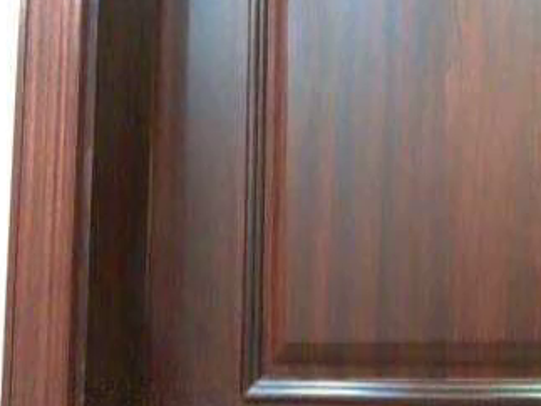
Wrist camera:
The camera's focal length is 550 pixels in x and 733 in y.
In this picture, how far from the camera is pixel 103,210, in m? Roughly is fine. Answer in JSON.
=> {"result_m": 0.58}
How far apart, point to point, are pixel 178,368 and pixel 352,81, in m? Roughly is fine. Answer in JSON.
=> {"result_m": 0.30}
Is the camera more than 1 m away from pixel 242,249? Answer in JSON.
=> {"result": false}
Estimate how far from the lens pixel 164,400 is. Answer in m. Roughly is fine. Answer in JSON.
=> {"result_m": 0.61}
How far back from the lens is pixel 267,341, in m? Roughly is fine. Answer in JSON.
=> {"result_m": 0.59}
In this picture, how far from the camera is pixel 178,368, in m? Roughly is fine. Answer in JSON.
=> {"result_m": 0.61}
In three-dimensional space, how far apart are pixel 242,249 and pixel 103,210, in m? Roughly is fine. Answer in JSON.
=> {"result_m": 0.14}
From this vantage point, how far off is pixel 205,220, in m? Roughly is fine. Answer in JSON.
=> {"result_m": 0.63}
